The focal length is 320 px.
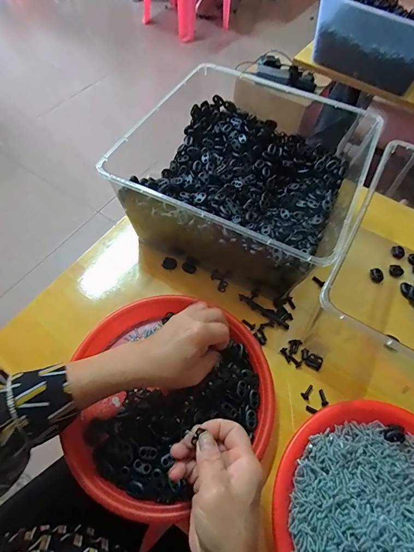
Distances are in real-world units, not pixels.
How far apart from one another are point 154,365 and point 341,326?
0.267m

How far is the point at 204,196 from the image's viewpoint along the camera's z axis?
1.479ft

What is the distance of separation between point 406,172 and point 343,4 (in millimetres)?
605

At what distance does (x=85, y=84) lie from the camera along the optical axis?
167.5cm

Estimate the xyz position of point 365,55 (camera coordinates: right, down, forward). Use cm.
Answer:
(38.1, -53.2, 77.2)

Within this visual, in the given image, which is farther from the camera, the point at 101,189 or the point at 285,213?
the point at 101,189

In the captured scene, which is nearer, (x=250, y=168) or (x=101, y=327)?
(x=101, y=327)

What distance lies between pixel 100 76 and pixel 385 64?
4.849 feet

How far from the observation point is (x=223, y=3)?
2110mm

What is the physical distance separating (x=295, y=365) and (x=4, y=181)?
141.5cm

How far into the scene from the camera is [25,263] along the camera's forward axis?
57.46 inches

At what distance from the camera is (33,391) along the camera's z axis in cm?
28.9

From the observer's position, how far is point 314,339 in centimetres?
42.9

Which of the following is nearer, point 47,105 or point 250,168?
point 250,168

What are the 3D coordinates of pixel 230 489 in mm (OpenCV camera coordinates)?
(19, 171, 256)

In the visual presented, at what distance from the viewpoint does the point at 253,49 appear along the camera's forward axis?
2.122m

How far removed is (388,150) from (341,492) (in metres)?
0.419

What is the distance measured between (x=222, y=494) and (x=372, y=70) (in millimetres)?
956

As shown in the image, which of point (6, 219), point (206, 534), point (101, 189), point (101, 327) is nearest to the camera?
point (206, 534)

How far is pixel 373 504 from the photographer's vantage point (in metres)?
0.328

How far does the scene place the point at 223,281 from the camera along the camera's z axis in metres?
0.474

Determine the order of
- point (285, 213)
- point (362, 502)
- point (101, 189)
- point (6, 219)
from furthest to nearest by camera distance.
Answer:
point (101, 189), point (6, 219), point (285, 213), point (362, 502)

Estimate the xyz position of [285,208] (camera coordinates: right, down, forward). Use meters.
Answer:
(0.125, -0.107, 0.507)
